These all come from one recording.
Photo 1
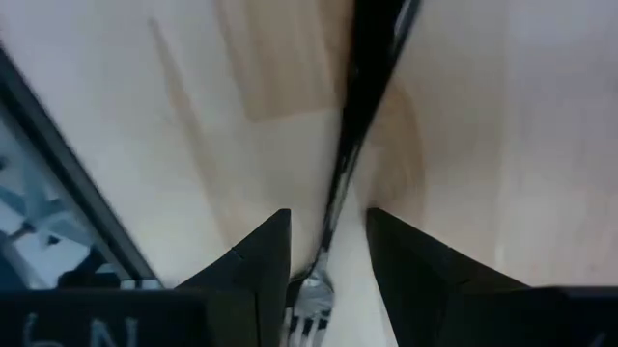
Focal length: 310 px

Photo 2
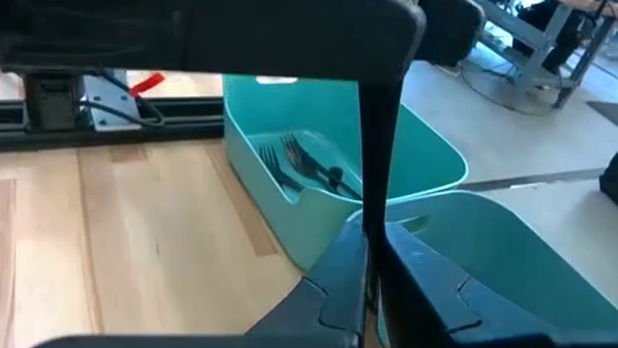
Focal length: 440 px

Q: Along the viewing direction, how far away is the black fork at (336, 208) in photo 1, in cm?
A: The camera is 10.9 centimetres from the black fork at (336, 208) in photo 1.
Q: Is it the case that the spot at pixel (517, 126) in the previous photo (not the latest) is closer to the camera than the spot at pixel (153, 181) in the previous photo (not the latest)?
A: Yes
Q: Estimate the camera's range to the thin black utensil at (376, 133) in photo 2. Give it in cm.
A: The camera is 8.9 centimetres from the thin black utensil at (376, 133) in photo 2.
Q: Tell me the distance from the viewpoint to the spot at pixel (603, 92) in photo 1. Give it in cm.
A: That's 7.7 centimetres.
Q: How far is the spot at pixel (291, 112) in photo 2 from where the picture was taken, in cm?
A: It's about 60.1 centimetres away.
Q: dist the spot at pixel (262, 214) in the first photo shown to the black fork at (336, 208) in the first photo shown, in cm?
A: I'd say 2.8 centimetres.
